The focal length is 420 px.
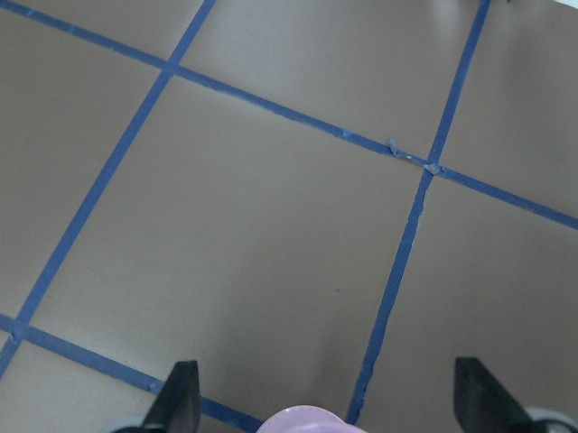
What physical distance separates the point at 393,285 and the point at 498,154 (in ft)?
0.52

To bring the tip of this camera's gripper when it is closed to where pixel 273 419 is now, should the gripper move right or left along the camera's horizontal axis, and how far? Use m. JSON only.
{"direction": "left", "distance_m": 0.025}

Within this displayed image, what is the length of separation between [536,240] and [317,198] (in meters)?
0.19

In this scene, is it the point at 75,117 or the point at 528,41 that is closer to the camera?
the point at 75,117

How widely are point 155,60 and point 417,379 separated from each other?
344 millimetres

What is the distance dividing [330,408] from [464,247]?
6.48 inches

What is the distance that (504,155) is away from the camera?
371mm

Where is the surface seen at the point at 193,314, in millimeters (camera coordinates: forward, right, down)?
(311, -72, 71)

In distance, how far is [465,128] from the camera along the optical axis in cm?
37.7

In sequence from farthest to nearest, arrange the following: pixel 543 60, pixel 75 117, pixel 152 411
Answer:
pixel 543 60 → pixel 75 117 → pixel 152 411

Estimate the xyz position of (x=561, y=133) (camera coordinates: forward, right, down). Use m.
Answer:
(0.383, 0.247, -0.077)

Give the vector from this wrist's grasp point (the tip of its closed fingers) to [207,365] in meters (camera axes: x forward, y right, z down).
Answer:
(0.140, -0.073, 0.048)

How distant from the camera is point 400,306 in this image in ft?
1.06

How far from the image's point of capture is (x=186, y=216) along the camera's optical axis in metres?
0.33

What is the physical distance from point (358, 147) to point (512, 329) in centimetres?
19.0

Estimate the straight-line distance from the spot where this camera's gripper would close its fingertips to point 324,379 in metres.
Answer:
0.15

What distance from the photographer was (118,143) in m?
0.35

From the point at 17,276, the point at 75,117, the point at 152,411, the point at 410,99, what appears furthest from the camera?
the point at 410,99

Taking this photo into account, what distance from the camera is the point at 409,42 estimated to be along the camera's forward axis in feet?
1.32

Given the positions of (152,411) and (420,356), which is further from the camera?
(420,356)

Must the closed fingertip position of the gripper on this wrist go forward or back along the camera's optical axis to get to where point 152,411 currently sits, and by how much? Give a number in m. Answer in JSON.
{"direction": "back", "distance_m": 0.048}

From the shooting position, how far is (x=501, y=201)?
35.7 cm

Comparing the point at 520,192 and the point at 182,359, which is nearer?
the point at 182,359

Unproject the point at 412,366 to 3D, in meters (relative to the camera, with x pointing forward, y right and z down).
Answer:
(0.310, 0.089, 0.110)

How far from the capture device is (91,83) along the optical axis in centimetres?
36.4

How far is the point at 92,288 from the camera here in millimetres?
311

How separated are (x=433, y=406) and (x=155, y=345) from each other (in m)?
0.20
